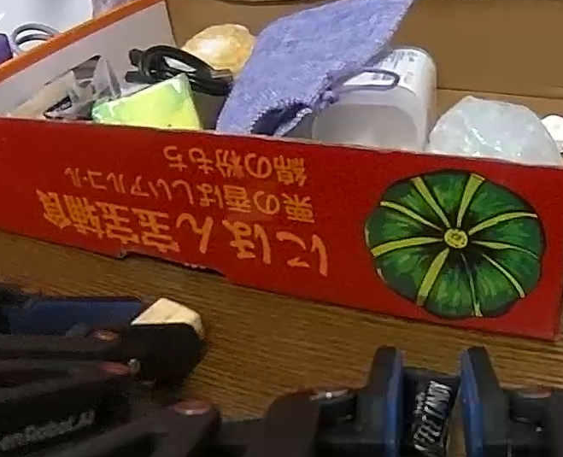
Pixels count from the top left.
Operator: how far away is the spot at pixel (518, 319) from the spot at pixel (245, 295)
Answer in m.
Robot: 0.107 meters.
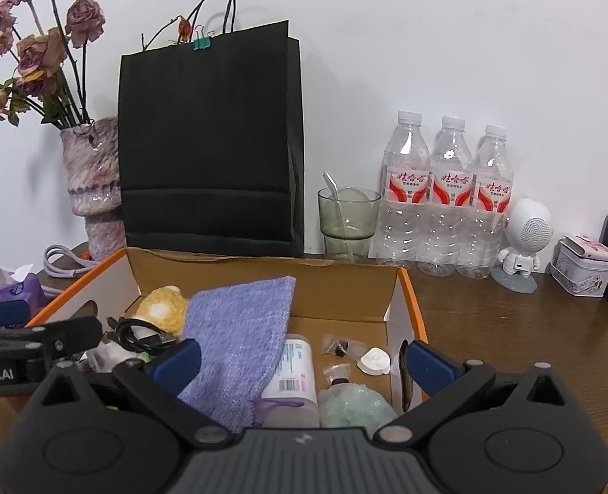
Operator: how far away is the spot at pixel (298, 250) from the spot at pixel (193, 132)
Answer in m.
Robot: 0.204 meters.
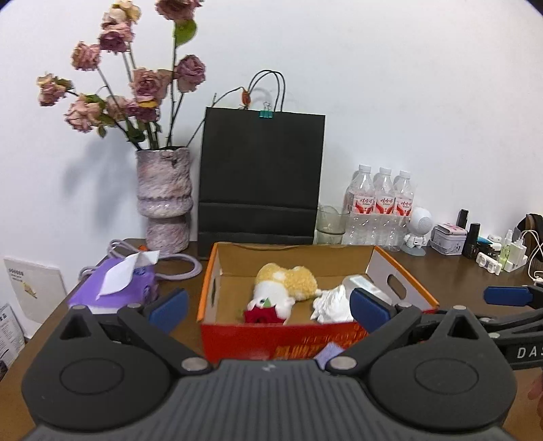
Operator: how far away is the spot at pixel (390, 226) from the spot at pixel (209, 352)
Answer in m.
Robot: 0.565 meters.
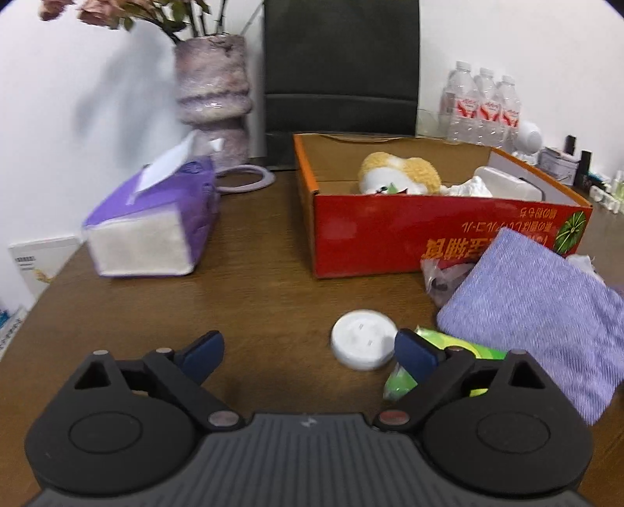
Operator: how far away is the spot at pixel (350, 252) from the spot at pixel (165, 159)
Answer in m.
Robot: 0.174 meters.
